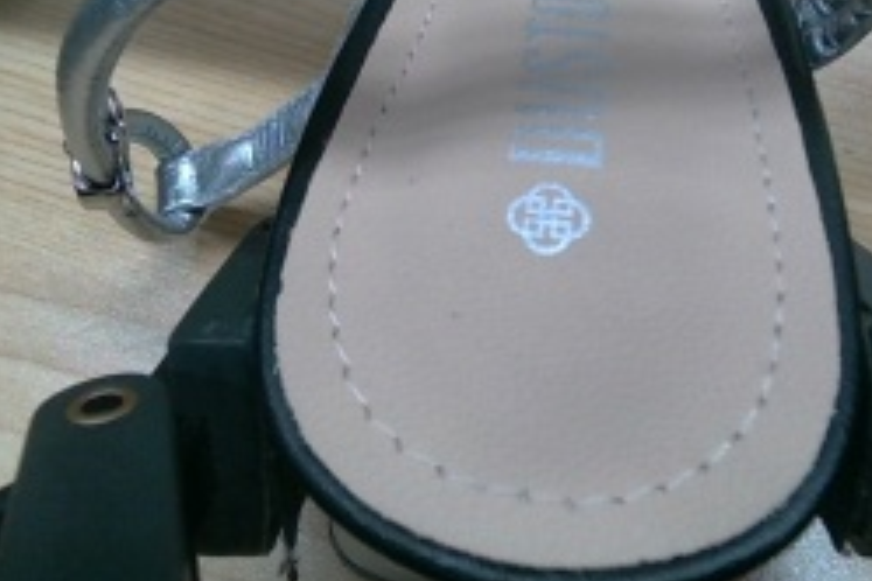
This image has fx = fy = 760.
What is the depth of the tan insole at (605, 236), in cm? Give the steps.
Physical size: about 4.3 cm
Edge pixels: (292, 236), (824, 236)
Size in pixels = 824 - 292 = 532 px
Depth = focal length * physical size / size in pixels = 760 * 4.3 / 532 = 6.1 cm
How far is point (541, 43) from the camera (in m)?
0.075
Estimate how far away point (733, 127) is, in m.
0.069
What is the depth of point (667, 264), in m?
0.060
